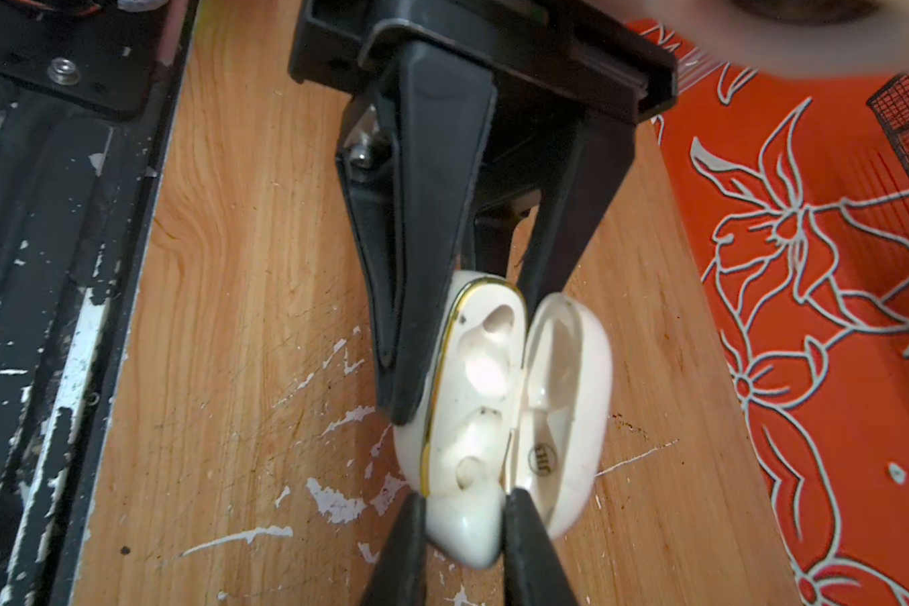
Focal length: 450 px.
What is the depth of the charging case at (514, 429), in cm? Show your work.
Physical size ≈ 3.9 cm
Endpoints: (424, 394), (598, 462)
Apparent size = √((598 - 424)² + (462 - 394)²) = 187 px
Depth = focal length · physical size / apparent size = 450 · 3.9 / 187 = 9.4 cm
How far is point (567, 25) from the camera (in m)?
0.115
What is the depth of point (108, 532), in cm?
19.9
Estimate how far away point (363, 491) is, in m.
0.272
